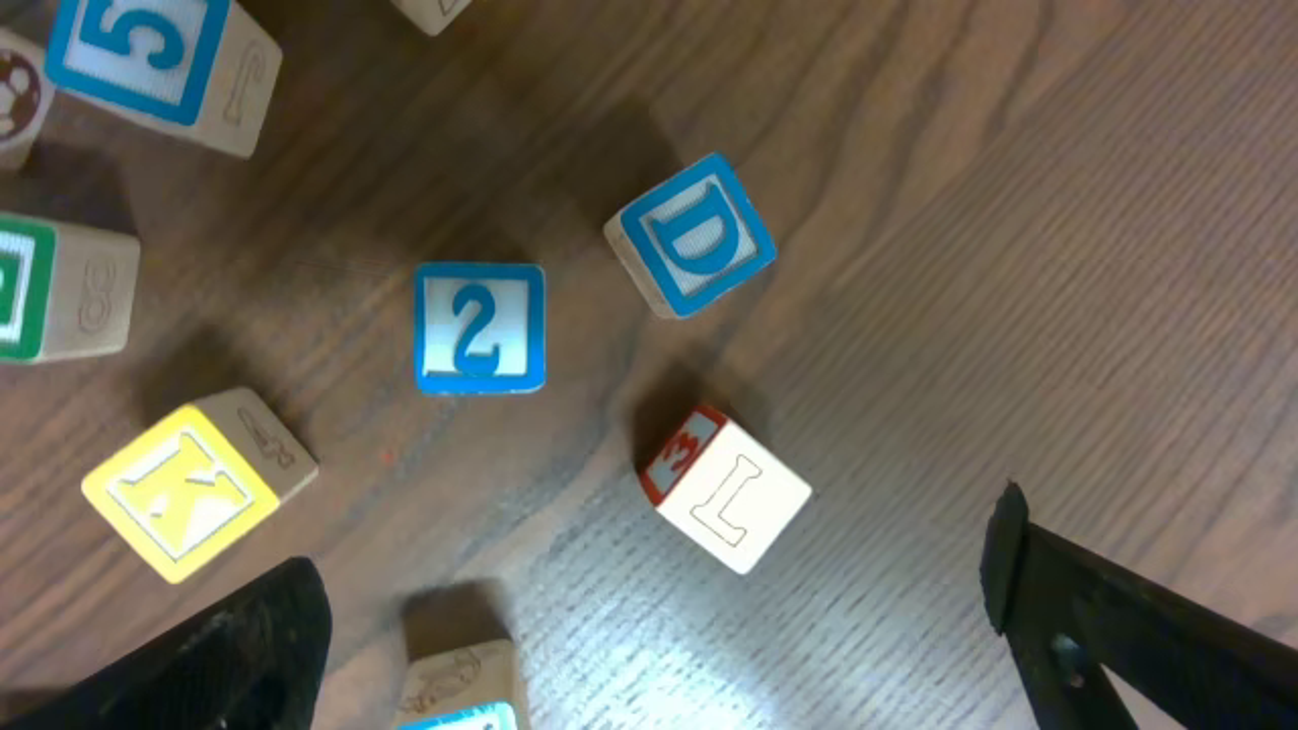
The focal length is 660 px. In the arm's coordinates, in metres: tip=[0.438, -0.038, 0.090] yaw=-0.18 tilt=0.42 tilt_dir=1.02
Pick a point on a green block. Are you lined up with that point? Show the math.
Green block: at (29, 236)
Going straight down, the gripper lands at: (589, 468)
Offset right in the picture ≈ -0.120 m
Offset up in the picture ≈ 0.058 m
Picture right, in the arm's axes = (cos(yaw), sin(yaw)) = (cos(-0.18), sin(-0.18)) = (0.984, -0.179)
Picture up, in the arm's axes = (-sin(yaw), cos(yaw)) = (0.179, 0.984)
Move = offset right * picture right + offset up * picture up = -0.120 * (0.984, -0.179) + 0.058 * (0.179, 0.984) = (-0.108, 0.079) m
New position = tip + move = (0.438, -0.038) + (-0.108, 0.079) = (0.330, 0.041) m
Distance to move = sqrt((-0.108)^2 + 0.079^2) = 0.134 m
Lined up (within 0.02 m)? 0.134 >= 0.02, so no
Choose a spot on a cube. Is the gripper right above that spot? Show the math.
Cube: at (686, 236)
Going straight down, the gripper lands at: (589, 468)
Offset right in the picture ≈ 0.021 m
Offset up in the picture ≈ 0.063 m
Picture right, in the arm's axes = (cos(yaw), sin(yaw)) = (cos(-0.18), sin(-0.18)) = (0.984, -0.179)
Picture up, in the arm's axes = (-sin(yaw), cos(yaw)) = (0.179, 0.984)
Move = offset right * picture right + offset up * picture up = 0.021 * (0.984, -0.179) + 0.063 * (0.179, 0.984) = (0.032, 0.058) m
New position = tip + move = (0.438, -0.038) + (0.032, 0.058) = (0.470, 0.020) m
Distance to move = sqrt(0.032^2 + 0.058^2) = 0.066 m
Lined up (within 0.02 m)? 0.066 >= 0.02, so no
